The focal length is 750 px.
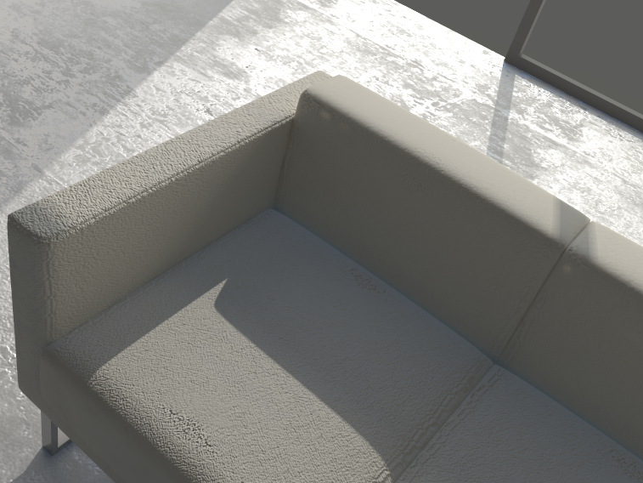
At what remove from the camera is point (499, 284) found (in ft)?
4.46

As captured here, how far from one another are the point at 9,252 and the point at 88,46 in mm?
1684

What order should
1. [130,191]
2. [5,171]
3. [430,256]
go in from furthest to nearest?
[5,171], [430,256], [130,191]

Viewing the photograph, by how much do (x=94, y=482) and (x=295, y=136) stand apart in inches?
31.1

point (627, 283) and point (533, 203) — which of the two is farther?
point (533, 203)

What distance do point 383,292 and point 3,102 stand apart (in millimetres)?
1462

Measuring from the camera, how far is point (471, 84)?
120 inches

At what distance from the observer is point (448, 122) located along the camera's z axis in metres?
2.79

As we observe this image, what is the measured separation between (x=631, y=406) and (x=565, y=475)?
0.17 m

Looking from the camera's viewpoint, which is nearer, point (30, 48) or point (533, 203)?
point (533, 203)

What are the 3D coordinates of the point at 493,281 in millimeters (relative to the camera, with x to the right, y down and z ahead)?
(306, 71, 1360)

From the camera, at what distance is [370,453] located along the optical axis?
1206 millimetres

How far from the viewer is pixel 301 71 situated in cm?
283

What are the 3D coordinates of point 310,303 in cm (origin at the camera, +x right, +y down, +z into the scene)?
(-2, 12, 141)

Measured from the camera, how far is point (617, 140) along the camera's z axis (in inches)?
117

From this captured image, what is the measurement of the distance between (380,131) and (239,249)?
36 centimetres

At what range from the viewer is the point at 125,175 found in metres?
1.24

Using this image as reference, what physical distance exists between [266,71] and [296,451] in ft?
6.17

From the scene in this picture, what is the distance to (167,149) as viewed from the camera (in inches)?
51.8

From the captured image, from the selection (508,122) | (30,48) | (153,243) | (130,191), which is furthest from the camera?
(508,122)

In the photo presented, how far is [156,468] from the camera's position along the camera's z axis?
1129 mm

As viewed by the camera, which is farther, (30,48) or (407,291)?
(30,48)

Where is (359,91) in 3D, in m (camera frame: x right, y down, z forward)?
(0.07, -0.29, 1.49)
